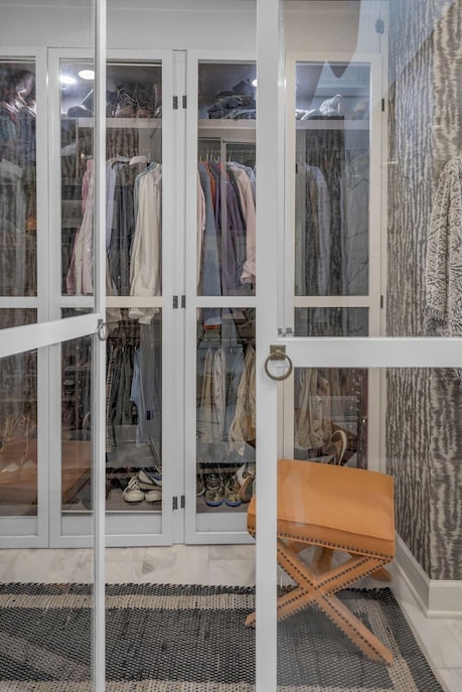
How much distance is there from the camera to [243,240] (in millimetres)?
2815

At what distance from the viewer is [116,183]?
274 centimetres

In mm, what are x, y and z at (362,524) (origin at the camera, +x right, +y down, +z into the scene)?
(306, 411, 1373)

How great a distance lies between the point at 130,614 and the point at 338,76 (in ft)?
6.85

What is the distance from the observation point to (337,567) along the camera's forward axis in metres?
1.35

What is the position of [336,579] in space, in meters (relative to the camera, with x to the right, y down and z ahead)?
(0.24, 0.52, 1.35)

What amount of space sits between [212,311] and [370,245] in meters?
1.65

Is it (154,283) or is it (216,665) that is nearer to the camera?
(216,665)

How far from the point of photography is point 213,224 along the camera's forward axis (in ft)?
9.19

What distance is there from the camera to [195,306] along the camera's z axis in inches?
111

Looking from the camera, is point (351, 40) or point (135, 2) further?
point (135, 2)

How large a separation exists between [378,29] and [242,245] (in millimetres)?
1642

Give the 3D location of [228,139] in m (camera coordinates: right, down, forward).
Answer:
(-0.01, -1.03, 2.78)

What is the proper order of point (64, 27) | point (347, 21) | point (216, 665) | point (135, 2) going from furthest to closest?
point (135, 2)
point (216, 665)
point (64, 27)
point (347, 21)

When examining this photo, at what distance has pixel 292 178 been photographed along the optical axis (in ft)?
4.09

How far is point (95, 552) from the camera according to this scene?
1.75 m

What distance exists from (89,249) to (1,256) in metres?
0.48

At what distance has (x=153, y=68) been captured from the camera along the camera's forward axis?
2705 millimetres

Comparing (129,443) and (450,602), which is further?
(129,443)

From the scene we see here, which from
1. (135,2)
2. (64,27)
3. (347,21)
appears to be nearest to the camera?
(347,21)

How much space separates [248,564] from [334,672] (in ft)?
4.81

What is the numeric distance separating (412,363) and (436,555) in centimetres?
45

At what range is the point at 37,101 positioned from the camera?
1319 mm
